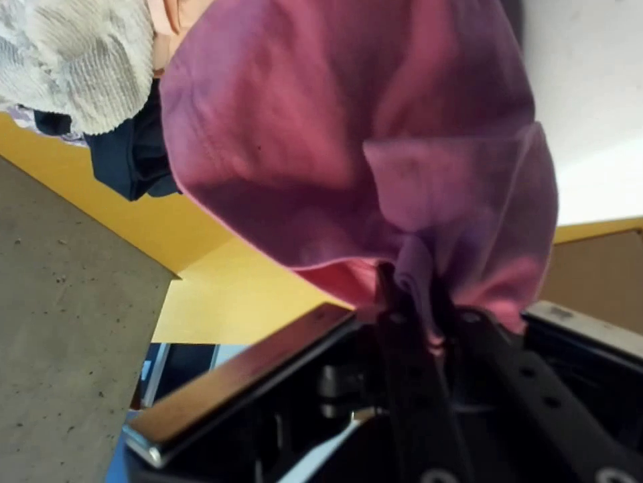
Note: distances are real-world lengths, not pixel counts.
straight-line distance point (538, 45) to point (279, 308): 852 mm.
point (279, 308) distance from lens: 1064 mm.
point (31, 168) distance from viewpoint: 773 mm.
measured depth of point (590, 218): 394 mm.
